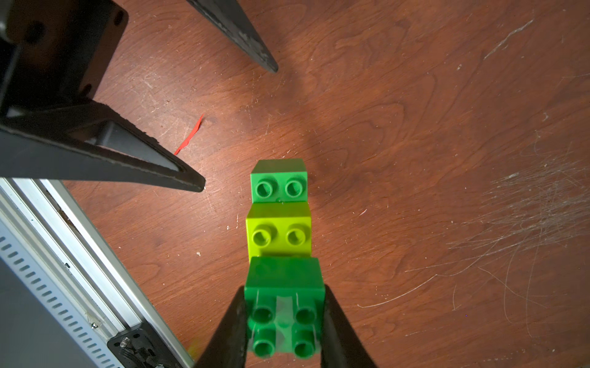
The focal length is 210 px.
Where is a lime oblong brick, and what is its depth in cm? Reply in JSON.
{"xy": [277, 223], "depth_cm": 9.8}
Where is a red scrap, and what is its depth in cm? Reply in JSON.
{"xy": [197, 125], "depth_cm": 23.4}
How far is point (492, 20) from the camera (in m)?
0.208
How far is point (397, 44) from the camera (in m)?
0.213
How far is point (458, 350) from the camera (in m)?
0.337
